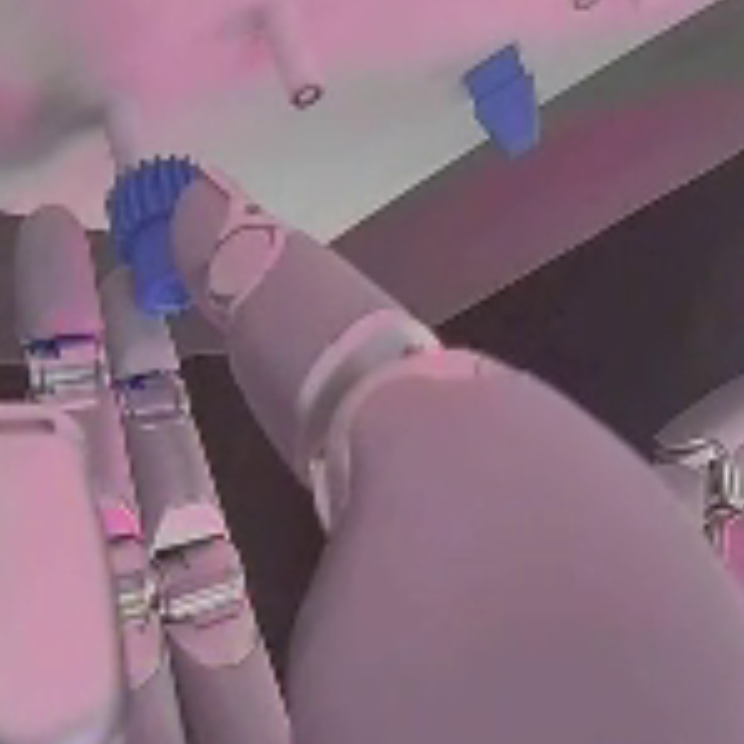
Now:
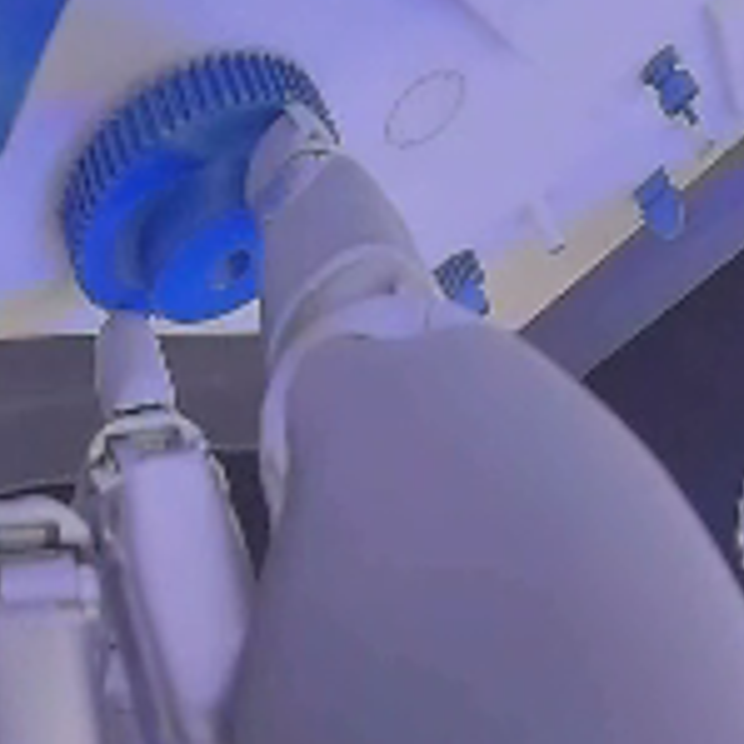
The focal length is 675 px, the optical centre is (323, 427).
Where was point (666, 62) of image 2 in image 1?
out of view
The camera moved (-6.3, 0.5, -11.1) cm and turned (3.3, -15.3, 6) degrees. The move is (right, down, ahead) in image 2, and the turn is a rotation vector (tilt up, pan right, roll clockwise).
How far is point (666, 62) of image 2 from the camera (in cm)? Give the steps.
Same point in image 1: out of view, so can't triangulate
Depth: about 19.4 cm
